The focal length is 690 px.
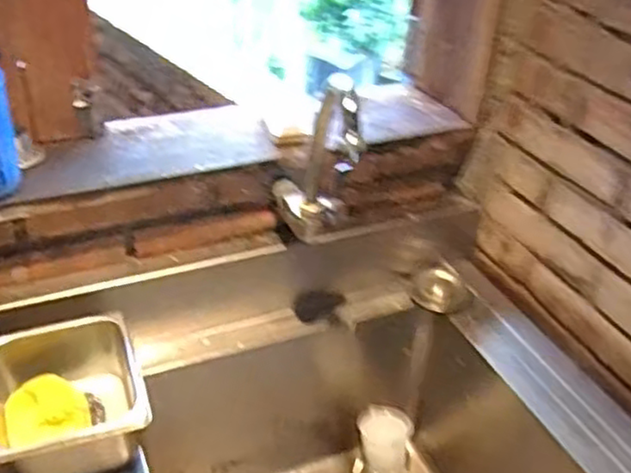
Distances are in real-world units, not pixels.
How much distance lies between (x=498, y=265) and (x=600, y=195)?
8.75 inches

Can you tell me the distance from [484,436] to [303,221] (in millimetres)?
506

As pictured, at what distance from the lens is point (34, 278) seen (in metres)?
0.802

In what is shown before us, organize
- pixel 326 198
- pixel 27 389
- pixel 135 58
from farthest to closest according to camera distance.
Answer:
1. pixel 135 58
2. pixel 326 198
3. pixel 27 389

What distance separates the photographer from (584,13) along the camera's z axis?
766mm

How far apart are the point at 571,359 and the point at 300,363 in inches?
14.88

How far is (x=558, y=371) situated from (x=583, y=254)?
0.528 ft

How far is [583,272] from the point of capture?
0.841m

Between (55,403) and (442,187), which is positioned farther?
(442,187)

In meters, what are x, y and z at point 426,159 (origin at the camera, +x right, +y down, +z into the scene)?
(0.152, -0.104, 0.953)

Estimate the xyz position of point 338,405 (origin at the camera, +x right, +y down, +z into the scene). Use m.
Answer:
(0.037, 0.267, 1.076)

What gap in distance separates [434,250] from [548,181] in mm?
214

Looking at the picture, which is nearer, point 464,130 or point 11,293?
point 11,293

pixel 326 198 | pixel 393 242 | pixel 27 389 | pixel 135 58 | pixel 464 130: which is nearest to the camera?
pixel 27 389

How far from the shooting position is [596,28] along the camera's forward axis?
754mm

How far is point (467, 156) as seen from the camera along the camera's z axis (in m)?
0.981

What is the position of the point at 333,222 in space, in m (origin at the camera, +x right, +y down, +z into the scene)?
(0.022, -0.016, 0.834)

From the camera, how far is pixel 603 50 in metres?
0.748

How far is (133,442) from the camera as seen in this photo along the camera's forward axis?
0.725m

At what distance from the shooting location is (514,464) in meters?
1.019

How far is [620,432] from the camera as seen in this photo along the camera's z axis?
815 millimetres

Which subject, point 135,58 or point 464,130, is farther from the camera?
point 135,58

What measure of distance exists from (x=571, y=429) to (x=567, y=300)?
160mm
